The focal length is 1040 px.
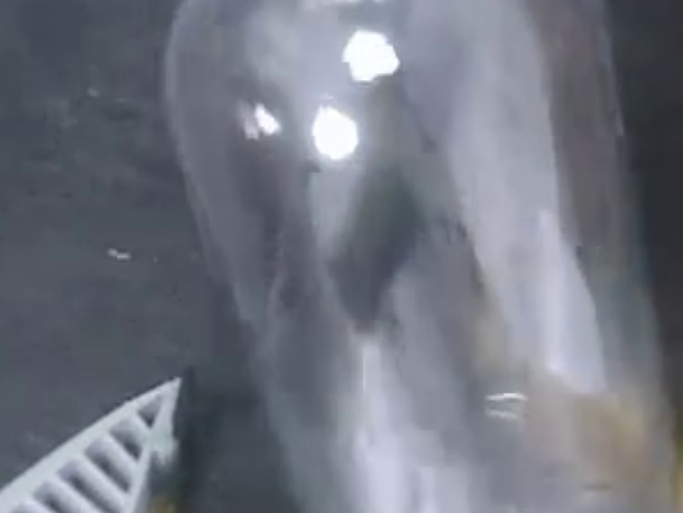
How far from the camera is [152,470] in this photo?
0.373 ft

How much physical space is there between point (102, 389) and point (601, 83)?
0.07 meters

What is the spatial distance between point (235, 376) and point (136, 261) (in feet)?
0.07

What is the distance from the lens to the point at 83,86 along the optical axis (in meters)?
0.12

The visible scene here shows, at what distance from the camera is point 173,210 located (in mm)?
128

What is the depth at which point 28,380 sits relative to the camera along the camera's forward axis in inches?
5.37

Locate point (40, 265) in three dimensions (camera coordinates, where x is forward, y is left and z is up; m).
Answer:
(0.130, 0.038, -0.001)

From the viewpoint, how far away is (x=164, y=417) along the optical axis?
12.2 cm

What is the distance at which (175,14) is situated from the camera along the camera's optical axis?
11.6cm

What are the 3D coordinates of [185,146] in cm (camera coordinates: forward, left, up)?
(12.2, 1.8, 1.3)

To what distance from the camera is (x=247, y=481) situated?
0.14 m

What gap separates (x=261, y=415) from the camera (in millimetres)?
141

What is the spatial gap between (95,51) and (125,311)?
0.03 meters

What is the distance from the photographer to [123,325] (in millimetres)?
134

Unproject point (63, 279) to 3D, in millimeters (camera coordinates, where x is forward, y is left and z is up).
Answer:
(131, 35, -3)

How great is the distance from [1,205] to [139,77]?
2.4 centimetres
